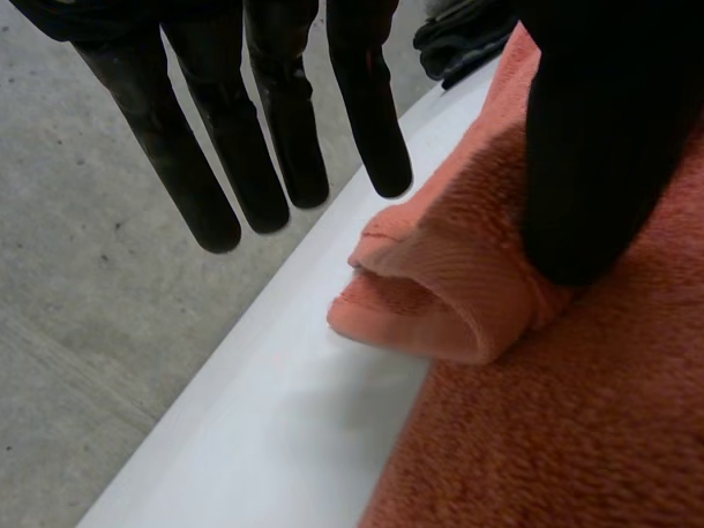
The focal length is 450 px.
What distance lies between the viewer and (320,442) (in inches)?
6.88

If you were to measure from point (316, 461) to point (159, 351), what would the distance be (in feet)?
1.196

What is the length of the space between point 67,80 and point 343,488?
552 mm

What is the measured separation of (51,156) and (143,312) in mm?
190

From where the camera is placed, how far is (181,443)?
1.070ft

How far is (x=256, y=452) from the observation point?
21.2cm

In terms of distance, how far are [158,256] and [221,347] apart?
124mm

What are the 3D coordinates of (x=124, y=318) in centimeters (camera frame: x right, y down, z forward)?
(-23.6, 5.7, 46.6)

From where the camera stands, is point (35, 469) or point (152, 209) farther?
point (152, 209)

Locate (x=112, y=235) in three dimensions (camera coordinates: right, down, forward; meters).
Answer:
(-0.256, -0.030, 0.483)

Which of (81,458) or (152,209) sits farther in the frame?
(152,209)

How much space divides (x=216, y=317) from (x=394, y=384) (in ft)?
1.292

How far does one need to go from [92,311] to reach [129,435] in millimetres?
128

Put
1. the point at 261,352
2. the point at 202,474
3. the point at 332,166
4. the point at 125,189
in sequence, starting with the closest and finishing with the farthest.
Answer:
the point at 202,474 < the point at 261,352 < the point at 125,189 < the point at 332,166

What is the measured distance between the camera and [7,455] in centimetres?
38.3

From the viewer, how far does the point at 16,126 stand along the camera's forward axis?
0.461 metres

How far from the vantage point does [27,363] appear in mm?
410

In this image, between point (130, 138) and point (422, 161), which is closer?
point (422, 161)

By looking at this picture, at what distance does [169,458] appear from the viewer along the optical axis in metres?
0.323

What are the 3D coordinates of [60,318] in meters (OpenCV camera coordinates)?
(-0.282, 0.053, 0.434)

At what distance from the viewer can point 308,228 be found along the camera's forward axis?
630mm

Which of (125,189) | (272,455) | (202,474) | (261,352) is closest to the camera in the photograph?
(272,455)

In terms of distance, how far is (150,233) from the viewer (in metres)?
0.507
